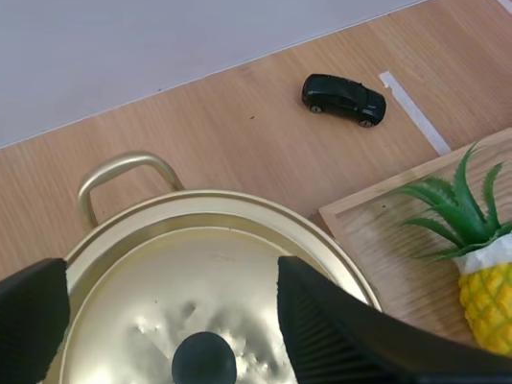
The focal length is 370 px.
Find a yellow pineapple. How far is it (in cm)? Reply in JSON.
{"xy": [480, 252], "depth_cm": 20.9}
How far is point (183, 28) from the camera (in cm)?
26.5
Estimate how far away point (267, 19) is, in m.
0.295
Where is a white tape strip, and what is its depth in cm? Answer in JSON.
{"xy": [400, 94], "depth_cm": 31.9}
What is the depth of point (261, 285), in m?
0.183
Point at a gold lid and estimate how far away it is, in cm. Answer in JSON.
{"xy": [182, 266], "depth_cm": 18.8}
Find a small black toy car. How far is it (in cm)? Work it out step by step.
Position in the image: (327, 93)
Edge pixels: (303, 87), (385, 111)
Apparent span = √((385 − 303)² + (111 − 87)²) = 85 px
Physical span ≈ 6.8 cm
Depth = focal length × physical span / apparent span = 370 × 6.8 / 85 = 29.6 cm
